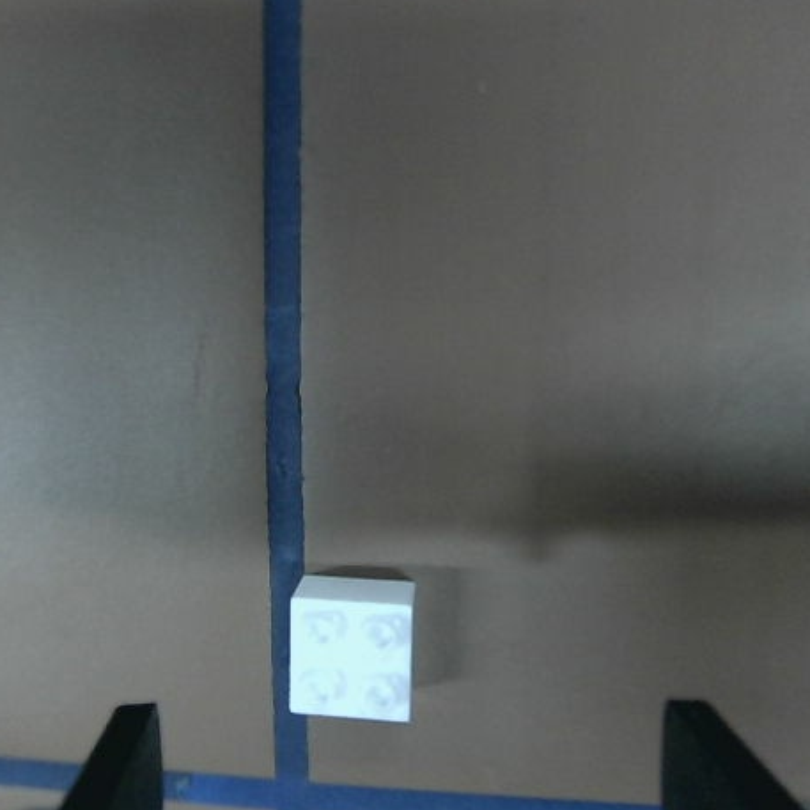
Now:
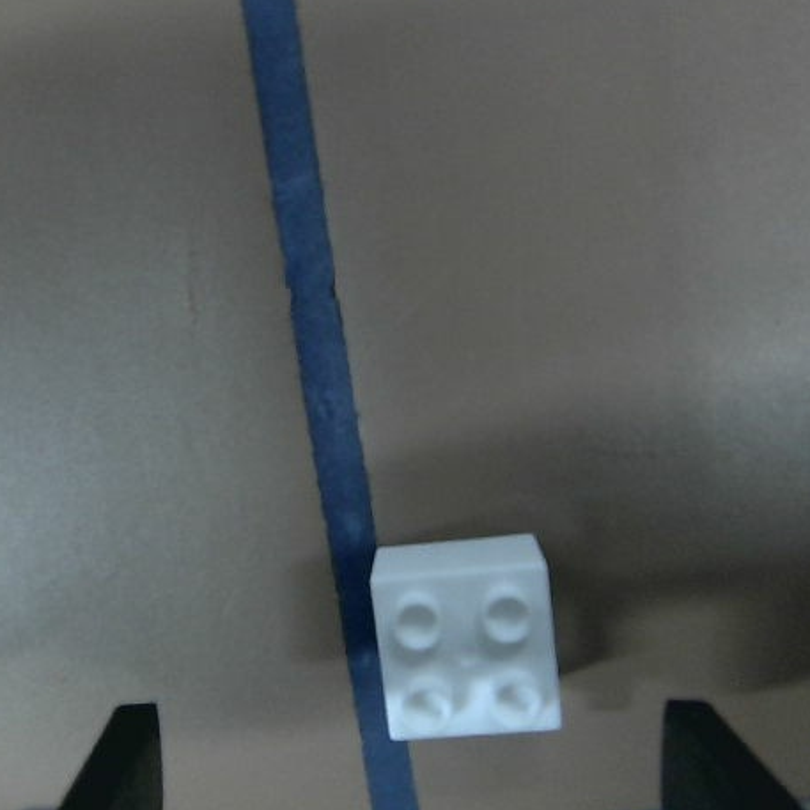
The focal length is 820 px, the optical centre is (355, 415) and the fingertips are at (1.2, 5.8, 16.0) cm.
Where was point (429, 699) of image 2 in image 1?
[322, 687]
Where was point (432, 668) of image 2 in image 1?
[327, 666]
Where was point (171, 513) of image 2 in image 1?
[160, 526]
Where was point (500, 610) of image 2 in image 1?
[375, 630]
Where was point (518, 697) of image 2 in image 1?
[382, 695]
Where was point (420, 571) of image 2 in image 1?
[329, 597]
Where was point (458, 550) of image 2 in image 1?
[358, 585]
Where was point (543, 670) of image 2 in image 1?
[401, 680]
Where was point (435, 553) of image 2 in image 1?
[342, 585]
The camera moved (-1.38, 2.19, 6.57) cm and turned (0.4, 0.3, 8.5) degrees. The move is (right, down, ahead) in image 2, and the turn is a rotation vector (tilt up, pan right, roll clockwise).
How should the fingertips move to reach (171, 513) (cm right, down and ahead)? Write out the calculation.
Same point in image 1: (160, 526)
Lens distortion: small
With the camera's turn undone = (160, 526) rotated by (-0.4, -0.3, -8.5) degrees = (174, 560)
Disparity in y = 560 - 513 = 47 px
Pixels from centre = 560 - 415 = 145 px
Depth = (focal length × move down - pixels from centre × move ahead) / disparity = (820 × 2.19 - 145 × 6.57) / 47 = (1795.8 - 952.65) / 47 = 843.15 / 47 = 17.9 cm
Right of the camera = (x - centre x) × depth / focal length = (171 - 355) × 17.9 / 820 = -4.0 cm
Down from the camera = (y - centre y) × depth / focal length = (513 - 415) × 17.9 / 820 = 2.1 cm
Offset = (right, down, depth) - fingertips = (-4.0, 2.1, 17.9) - (1.2, 5.8, 16.0) = (-5.2, -3.7, 1.9) cm
Is that point where the fingertips would close? no
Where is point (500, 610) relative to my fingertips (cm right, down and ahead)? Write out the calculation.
Same point in image 1: (375, 630)
Lens distortion: small
With the camera's turn undone = (375, 630) rotated by (-0.4, -0.3, -8.5) degrees = (403, 631)
Disparity in x = 403 - 500 = -97 px
Pixels from centre = 403 - 355 = 48 px
Depth = (focal length × move right - pixels from centre × move ahead) / disparity = (820 × (-1.38) - 48 × 6.57) / (-97) = (-1131.6 - 315.36) / (-97) = -1446.96 / (-97) = 14.9 cm
Right of the camera = (x - centre x) × depth / focal length = (500 - 355) × 14.9 / 820 = 2.6 cm
Down from the camera = (y - centre y) × depth / focal length = (610 - 415) × 14.9 / 820 = 3.5 cm
Offset = (right, down, depth) - fingertips = (2.6, 3.5, 14.9) - (1.2, 5.8, 16.0) = (1.4, -2.3, -1.1) cm
Is that point where the fingertips would close? no
